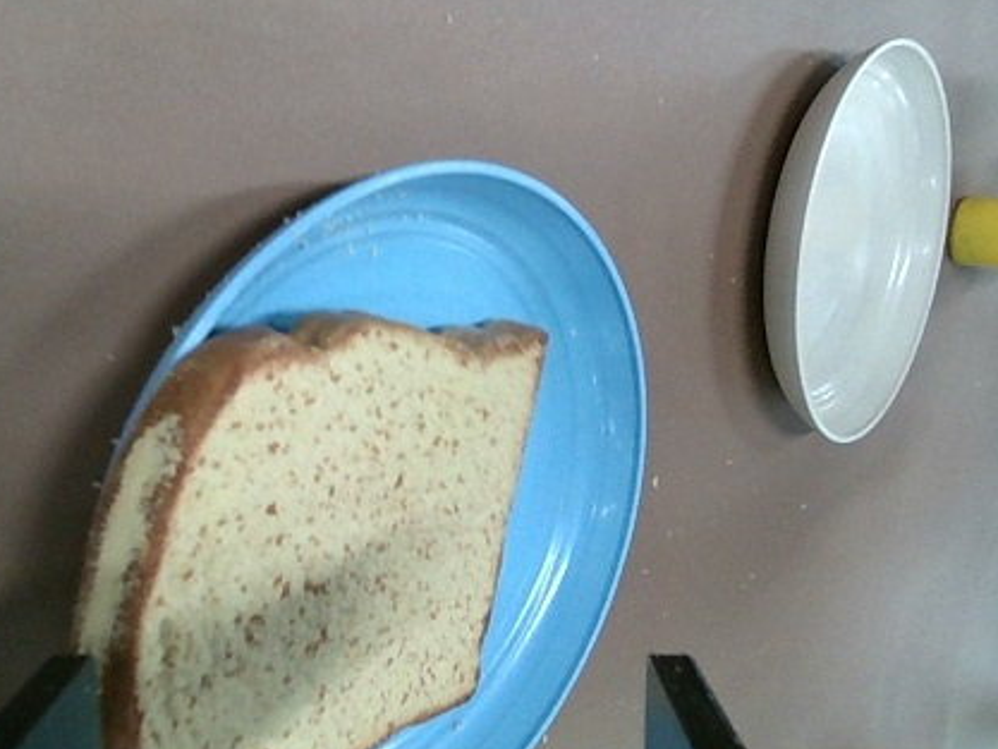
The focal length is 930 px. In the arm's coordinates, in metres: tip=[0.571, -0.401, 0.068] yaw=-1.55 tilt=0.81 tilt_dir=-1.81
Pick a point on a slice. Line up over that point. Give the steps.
Slice: at (300, 530)
Going straight down, the gripper lands at: (263, 603)
Gap right in the picture ≈ 0.011 m
Gap up in the picture ≈ 0.012 m
Picture right, in the arm's axes = (cos(yaw), sin(yaw)) = (cos(-1.55), sin(-1.55)) = (0.021, -1.000)
Picture up, in the arm's axes = (-sin(yaw), cos(yaw)) = (1.000, 0.021)
Move = gap right × picture right + gap up × picture up = 0.011 × (0.021, -1.000) + 0.012 × (1.000, 0.021) = (0.012, -0.011) m
New position = tip + move = (0.571, -0.401) + (0.012, -0.011) = (0.583, -0.412) m
Distance to move = √(0.012² + (-0.011)²) = 0.016 m
Lined up already (within 0.02 m)? 0.016 < 0.02, so yes
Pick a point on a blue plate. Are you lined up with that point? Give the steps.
Blue plate: at (434, 242)
Going straight down, the gripper lands at: (263, 603)
Gap right in the picture ≈ 0.086 m
Gap up in the picture ≈ 0.057 m
Picture right, in the arm's axes = (cos(yaw), sin(yaw)) = (cos(-1.55), sin(-1.55)) = (0.021, -1.000)
Picture up, in the arm's axes = (-sin(yaw), cos(yaw)) = (1.000, 0.021)
Move = gap right × picture right + gap up × picture up = 0.086 × (0.021, -1.000) + 0.057 × (1.000, 0.021) = (0.059, -0.085) m
New position = tip + move = (0.571, -0.401) + (0.059, -0.085) = (0.630, -0.486) m
Distance to move = √(0.059² + (-0.085)²) = 0.103 m
Lined up (within 0.02 m)? 0.103 ≥ 0.02, so no
